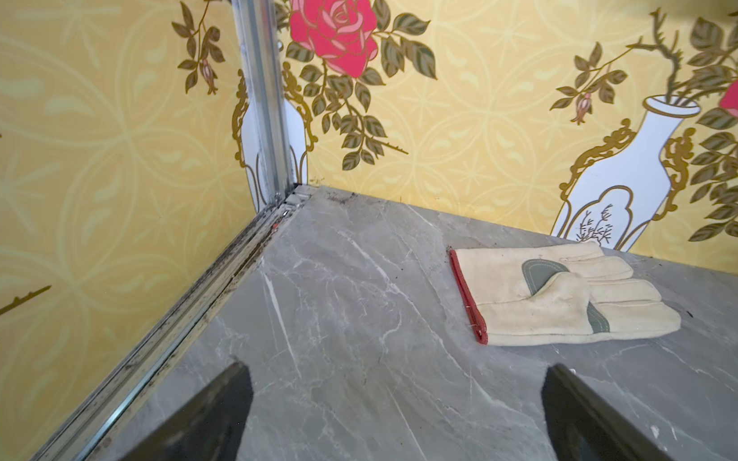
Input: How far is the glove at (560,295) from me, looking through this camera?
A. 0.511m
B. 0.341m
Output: B. 0.341m
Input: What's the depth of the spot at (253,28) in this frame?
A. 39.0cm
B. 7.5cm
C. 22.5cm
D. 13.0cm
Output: A. 39.0cm
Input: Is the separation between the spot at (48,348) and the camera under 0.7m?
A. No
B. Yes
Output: B. Yes
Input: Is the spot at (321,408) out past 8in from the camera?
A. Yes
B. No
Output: A. Yes
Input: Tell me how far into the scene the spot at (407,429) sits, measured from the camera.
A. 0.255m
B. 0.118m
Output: A. 0.255m
